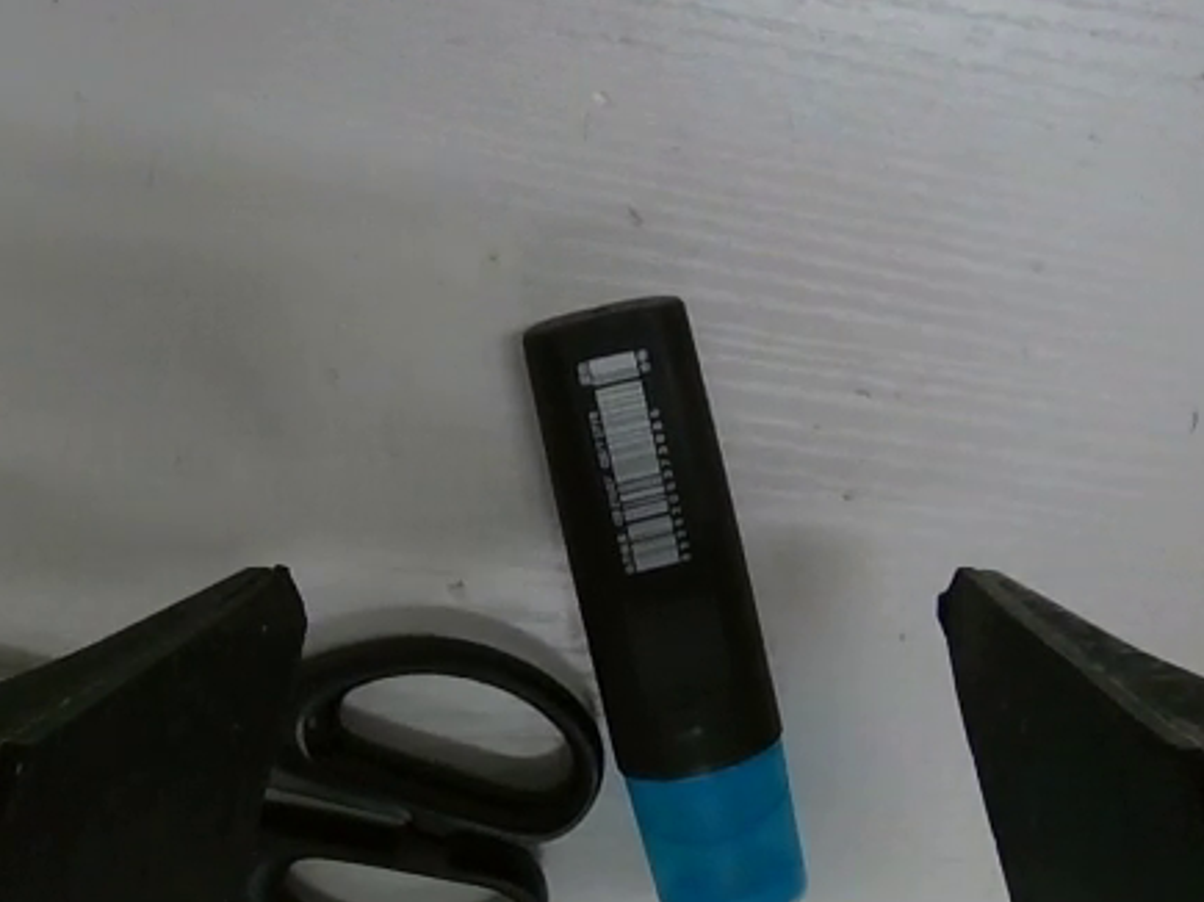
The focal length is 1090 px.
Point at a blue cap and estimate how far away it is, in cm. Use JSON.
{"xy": [718, 842], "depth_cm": 17.2}
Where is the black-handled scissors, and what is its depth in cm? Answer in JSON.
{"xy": [424, 801], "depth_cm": 17.5}
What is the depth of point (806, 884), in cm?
18.6
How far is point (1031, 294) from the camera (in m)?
0.168
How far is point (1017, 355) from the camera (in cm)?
17.0
